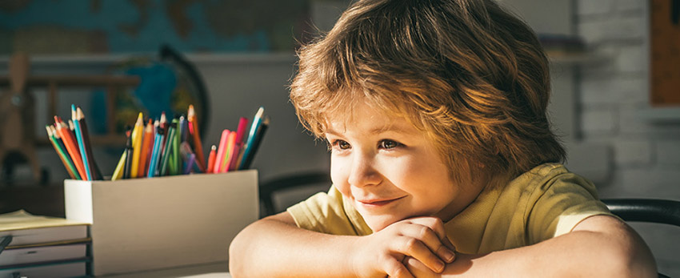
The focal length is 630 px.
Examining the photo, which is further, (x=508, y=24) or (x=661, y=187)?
(x=661, y=187)

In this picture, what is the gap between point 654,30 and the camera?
89.6 inches

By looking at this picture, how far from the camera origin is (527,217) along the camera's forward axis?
567 mm

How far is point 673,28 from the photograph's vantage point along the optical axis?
223cm

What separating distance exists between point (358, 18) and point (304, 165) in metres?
2.09

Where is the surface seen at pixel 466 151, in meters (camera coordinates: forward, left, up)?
(0.56, -0.11, -0.01)

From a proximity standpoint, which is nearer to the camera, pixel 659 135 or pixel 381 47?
pixel 381 47

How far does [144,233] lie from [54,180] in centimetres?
164

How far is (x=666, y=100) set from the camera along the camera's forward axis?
2268mm

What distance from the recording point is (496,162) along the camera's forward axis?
59 centimetres

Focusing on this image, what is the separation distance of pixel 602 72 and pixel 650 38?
0.22 meters

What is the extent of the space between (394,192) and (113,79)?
1.45m

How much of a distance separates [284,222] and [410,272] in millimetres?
208

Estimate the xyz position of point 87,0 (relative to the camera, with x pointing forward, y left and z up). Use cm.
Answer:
(221, 88, 48)

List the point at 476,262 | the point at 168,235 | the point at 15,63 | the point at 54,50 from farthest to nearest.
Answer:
the point at 54,50
the point at 15,63
the point at 168,235
the point at 476,262

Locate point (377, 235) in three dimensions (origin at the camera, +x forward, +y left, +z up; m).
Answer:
(0.54, -0.03, -0.08)

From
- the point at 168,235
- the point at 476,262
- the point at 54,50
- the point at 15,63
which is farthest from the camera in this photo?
the point at 54,50

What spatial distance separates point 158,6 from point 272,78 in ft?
1.72

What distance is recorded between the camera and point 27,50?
84.5 inches

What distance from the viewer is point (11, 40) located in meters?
2.12

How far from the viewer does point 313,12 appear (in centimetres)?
252

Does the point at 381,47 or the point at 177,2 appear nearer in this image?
the point at 381,47

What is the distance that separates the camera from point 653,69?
2287 mm
